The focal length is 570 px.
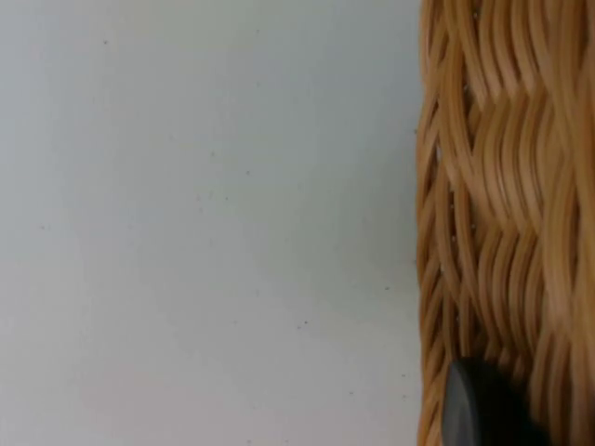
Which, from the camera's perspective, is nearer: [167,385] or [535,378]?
[535,378]

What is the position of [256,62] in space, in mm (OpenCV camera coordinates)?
(-14, -54, 181)

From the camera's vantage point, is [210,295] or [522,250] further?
[210,295]

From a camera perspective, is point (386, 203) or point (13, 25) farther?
point (386, 203)

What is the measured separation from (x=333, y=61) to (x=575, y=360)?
0.131 m

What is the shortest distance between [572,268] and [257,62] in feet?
0.403

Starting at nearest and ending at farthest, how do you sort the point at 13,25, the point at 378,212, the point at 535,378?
the point at 535,378, the point at 13,25, the point at 378,212

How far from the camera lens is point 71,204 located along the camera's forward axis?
0.166 meters

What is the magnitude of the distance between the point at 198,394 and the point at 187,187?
66 millimetres

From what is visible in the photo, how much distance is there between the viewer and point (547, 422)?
0.095 meters

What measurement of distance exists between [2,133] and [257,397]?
11.1 centimetres

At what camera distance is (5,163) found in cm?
15.9

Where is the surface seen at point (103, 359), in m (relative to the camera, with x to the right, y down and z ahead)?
(-0.059, 0.038, 0.172)

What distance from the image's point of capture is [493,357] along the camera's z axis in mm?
113

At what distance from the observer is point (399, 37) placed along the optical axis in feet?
0.638

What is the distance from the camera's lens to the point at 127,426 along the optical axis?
0.579ft

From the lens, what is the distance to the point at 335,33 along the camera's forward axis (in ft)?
0.617

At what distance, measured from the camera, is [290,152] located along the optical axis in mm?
188

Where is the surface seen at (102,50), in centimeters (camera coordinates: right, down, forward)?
(-5.7, -5.3, 16.6)

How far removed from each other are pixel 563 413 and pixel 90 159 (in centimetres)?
13.7

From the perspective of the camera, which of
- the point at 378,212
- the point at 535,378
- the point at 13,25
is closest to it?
the point at 535,378

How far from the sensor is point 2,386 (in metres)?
0.163
